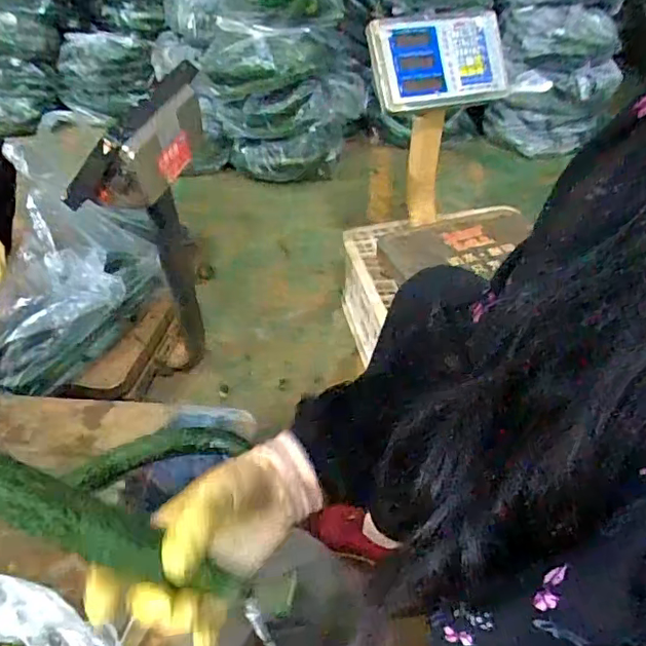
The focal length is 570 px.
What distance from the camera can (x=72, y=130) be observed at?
86.80 inches

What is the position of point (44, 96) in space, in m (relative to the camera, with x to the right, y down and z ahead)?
(-0.997, -0.809, 2.113)

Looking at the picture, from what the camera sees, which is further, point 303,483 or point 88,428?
point 88,428

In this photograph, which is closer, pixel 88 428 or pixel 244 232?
pixel 88 428

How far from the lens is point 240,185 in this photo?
175.6 centimetres

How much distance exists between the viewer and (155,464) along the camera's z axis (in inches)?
31.35

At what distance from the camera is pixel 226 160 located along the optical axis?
1.81 metres

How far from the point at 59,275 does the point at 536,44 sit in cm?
157.8

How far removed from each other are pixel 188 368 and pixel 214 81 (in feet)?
3.14

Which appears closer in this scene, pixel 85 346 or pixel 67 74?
pixel 85 346

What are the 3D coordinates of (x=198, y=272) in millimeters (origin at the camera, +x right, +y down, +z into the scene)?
(-306, -122, 1424)

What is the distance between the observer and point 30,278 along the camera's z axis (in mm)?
1080

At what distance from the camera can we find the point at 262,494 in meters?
0.40

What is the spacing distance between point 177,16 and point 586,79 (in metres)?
1.35

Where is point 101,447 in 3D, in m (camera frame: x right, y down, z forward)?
(-0.324, 0.183, 0.834)

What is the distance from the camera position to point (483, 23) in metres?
1.01

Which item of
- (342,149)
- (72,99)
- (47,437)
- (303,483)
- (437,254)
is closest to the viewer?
(303,483)

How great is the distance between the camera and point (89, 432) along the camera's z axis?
84.5 cm

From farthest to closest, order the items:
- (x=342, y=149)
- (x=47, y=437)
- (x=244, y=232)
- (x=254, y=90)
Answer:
(x=342, y=149) → (x=254, y=90) → (x=244, y=232) → (x=47, y=437)

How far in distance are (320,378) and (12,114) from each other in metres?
1.70

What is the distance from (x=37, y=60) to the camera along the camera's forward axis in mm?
2088

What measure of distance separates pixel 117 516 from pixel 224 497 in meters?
0.07

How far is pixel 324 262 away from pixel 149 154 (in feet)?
2.40
